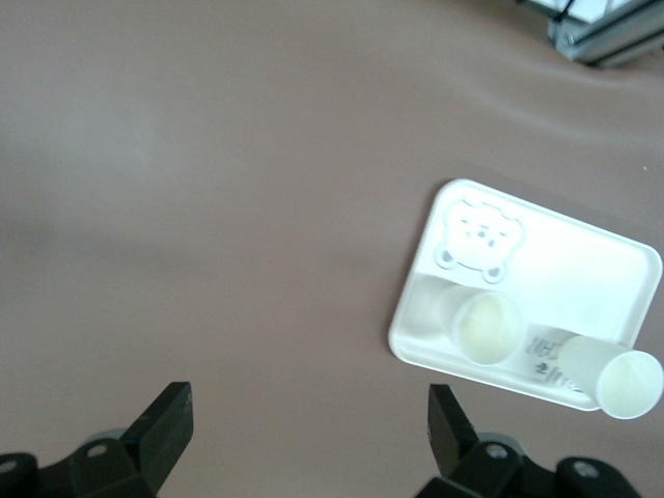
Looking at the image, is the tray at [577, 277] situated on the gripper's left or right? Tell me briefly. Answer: I'd say right.
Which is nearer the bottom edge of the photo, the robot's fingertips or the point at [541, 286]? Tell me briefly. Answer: The robot's fingertips are closer to the bottom edge than the point at [541, 286].
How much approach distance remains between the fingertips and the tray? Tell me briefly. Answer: Around 0.326 m forward.
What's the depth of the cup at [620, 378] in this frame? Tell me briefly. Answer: That's 0.427 m.
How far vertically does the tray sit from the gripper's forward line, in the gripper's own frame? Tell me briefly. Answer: 0.004 m up in the wrist view.
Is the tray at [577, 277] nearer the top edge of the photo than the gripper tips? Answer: Yes.
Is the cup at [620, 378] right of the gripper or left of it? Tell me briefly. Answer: I'd say right.
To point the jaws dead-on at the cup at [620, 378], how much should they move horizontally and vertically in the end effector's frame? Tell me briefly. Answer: Shift 0.316 m right and 0.094 m down.
